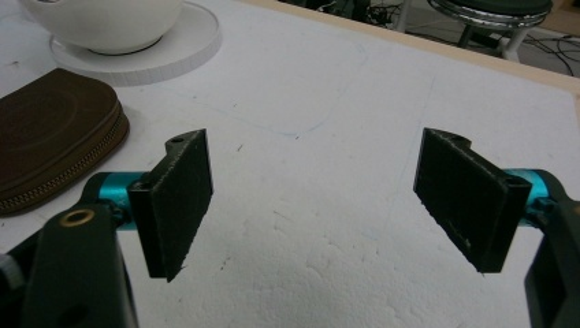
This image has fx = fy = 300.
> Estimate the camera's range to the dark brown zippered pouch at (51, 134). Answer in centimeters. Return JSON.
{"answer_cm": 18.4}
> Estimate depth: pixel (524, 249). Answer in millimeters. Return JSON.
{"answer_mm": 173}
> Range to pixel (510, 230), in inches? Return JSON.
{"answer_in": 2.9}
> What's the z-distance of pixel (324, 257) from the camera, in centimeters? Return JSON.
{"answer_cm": 16.6}
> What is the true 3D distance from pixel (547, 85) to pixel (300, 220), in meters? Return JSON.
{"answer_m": 0.294}
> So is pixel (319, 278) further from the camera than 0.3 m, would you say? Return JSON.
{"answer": false}
